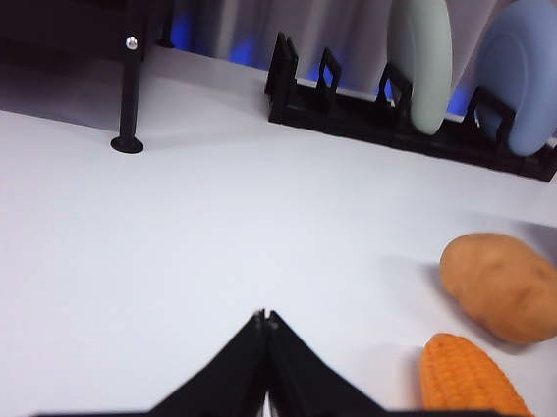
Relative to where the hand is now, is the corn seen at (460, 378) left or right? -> Right.
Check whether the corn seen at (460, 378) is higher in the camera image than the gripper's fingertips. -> No.
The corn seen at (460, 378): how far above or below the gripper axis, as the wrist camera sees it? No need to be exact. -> Down by 74 mm.
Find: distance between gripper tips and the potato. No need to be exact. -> 217 mm.
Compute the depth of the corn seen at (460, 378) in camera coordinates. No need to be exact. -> 226 mm.
